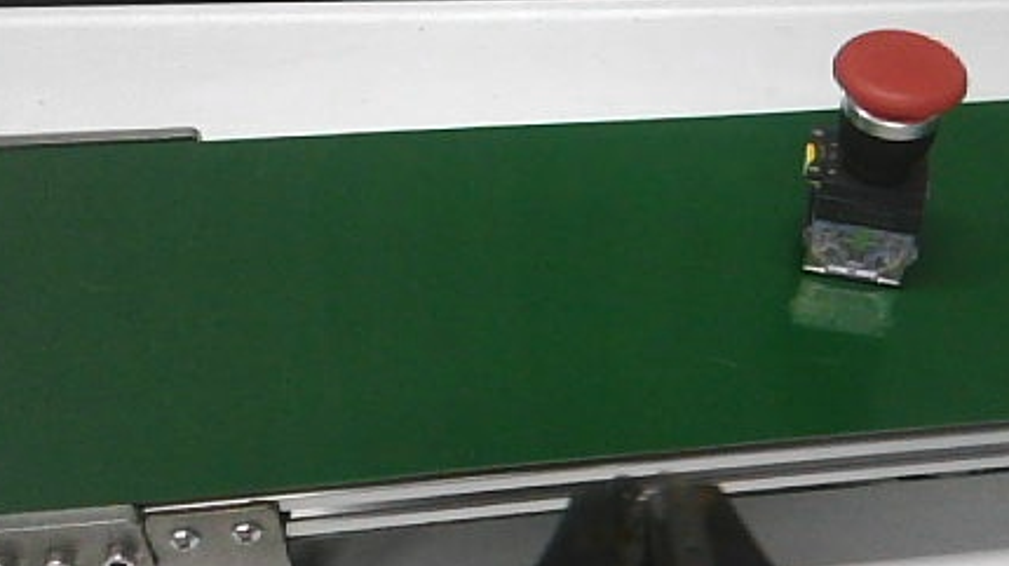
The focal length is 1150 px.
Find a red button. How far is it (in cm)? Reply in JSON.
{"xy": [895, 73], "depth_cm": 33.2}
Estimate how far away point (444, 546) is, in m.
0.38
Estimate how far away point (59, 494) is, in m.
0.30
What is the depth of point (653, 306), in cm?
36.6
